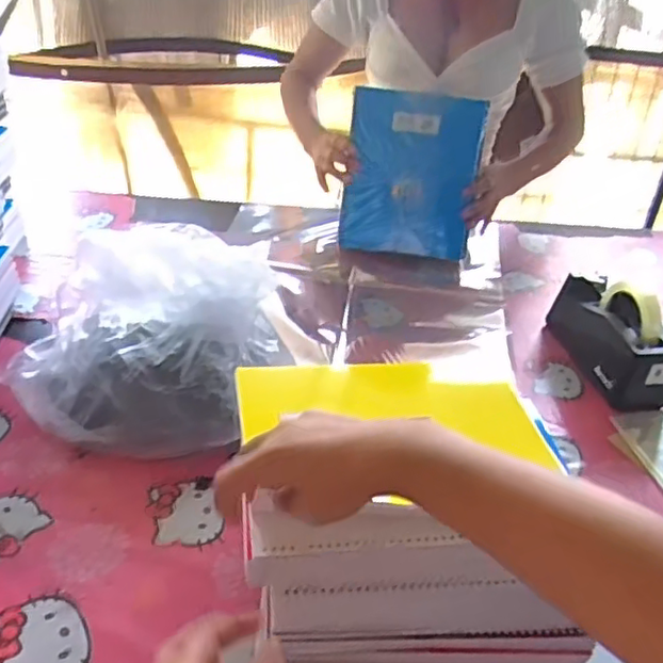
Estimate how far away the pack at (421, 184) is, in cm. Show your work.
Edges: (422, 93), (403, 254)
Physical span ≈ 26.2 cm
Apparent span = sqrt((422 - 403)^2 + (254 - 93)^2) = 162 px
Focal length ≈ 680 px
Depth = focal length * physical span / apparent span = 680 * 26.2 / 162 = 110.0 cm
